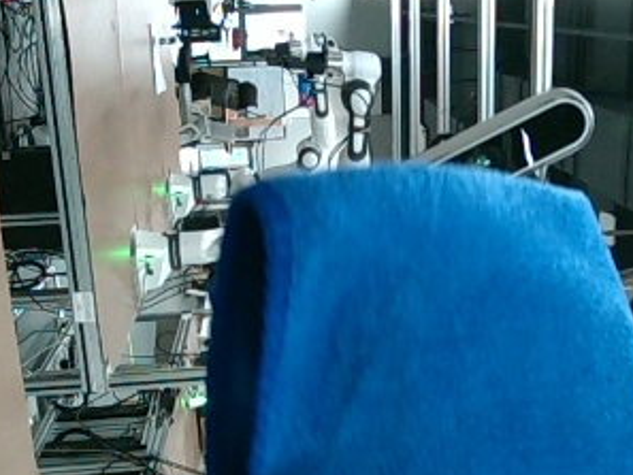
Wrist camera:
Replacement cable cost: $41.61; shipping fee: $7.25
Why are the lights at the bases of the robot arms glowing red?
The lights at the bases of the robot arms are glowing green, not red.
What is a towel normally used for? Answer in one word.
Drying
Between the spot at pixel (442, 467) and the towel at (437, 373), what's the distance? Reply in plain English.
It comes to 2 centimetres.
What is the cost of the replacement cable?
$41.61
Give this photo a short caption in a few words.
Cloth in a robotics lab
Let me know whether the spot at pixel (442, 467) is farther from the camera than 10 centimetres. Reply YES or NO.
YES.
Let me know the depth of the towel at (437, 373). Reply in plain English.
The depth is 18 centimetres.
